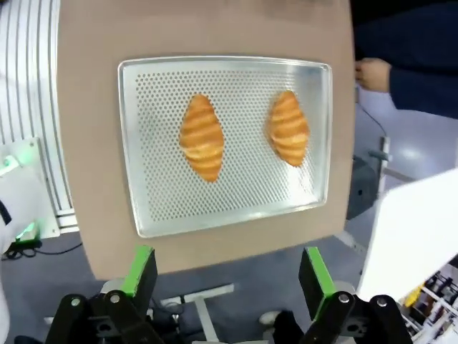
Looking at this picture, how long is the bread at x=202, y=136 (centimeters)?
13.9cm
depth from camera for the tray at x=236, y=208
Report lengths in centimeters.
50.5cm
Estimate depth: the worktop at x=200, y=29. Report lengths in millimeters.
393mm
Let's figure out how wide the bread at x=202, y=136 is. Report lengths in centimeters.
7.1cm
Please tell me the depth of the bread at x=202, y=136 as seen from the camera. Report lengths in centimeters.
40.1cm
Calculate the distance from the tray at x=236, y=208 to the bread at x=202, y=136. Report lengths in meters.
0.173m
